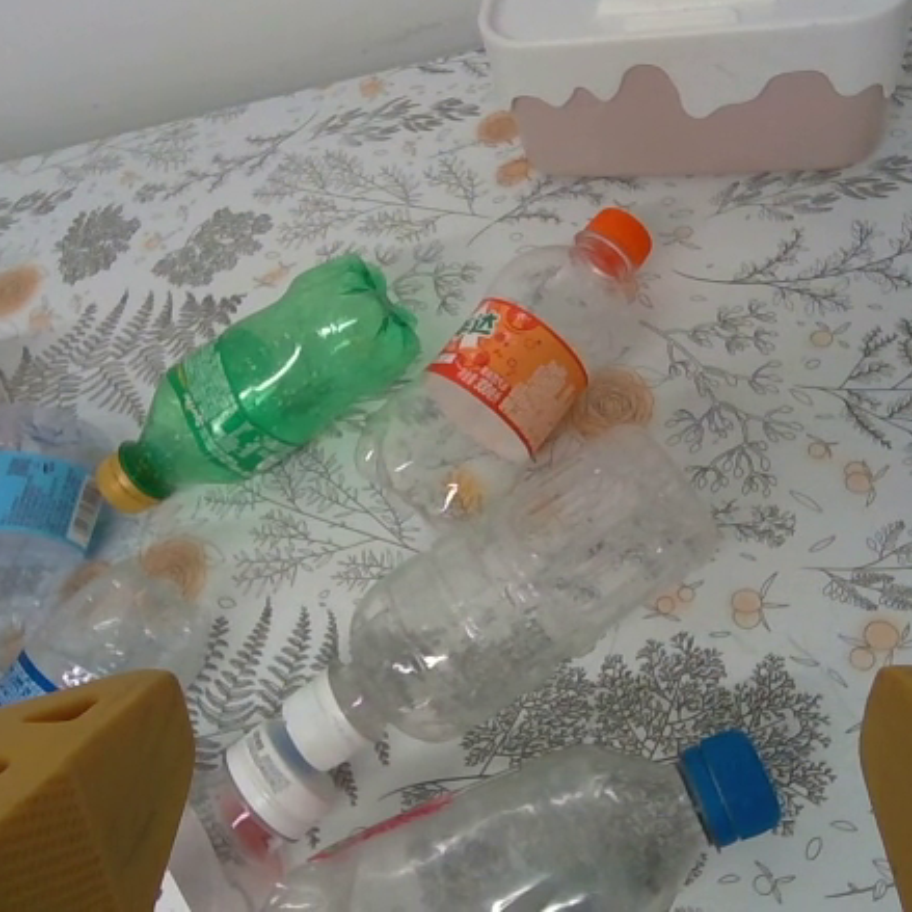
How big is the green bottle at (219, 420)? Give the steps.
True size ≈ 15.9 cm
Edge pixels: (109, 500), (389, 298)
Size in pixels = √((389 − 109)² + (500 − 298)²) = 345 px
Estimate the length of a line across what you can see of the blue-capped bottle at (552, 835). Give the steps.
True size ≈ 14.4 cm
Edge pixels: (312, 859), (779, 813)
Size in pixels = √((779 − 312)² + (859 − 813)²) = 469 px
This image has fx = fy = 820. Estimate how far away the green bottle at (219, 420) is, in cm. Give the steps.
Depth = focal length × true size ÷ size in pixels = 820 × 15.9 ÷ 345 = 37.8 cm
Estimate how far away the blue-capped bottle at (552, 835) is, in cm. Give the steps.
Depth = focal length × true size ÷ size in pixels = 820 × 14.4 ÷ 469 = 25.2 cm
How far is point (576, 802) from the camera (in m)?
0.240
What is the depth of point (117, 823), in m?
0.079
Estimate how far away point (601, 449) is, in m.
0.284
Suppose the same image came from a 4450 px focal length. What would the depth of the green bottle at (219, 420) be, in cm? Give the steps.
Depth = focal length × true size ÷ size in pixels = 4450 × 15.9 ÷ 345 = 205.1 cm
